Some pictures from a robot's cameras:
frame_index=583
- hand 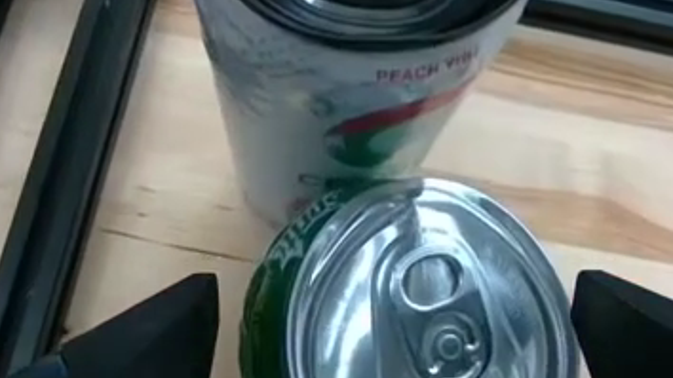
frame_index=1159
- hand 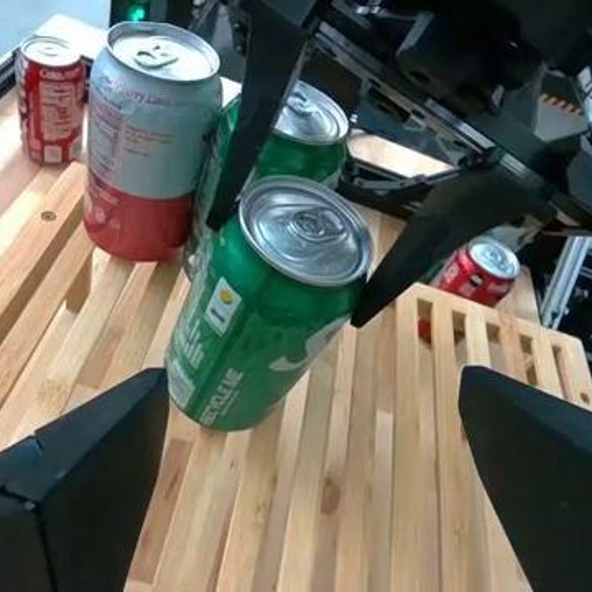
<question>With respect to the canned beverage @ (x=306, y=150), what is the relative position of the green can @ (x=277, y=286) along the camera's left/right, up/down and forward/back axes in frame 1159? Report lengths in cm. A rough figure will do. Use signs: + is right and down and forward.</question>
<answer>[-1, +6, -5]</answer>
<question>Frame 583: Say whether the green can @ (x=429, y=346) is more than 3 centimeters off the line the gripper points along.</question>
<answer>Nope</answer>
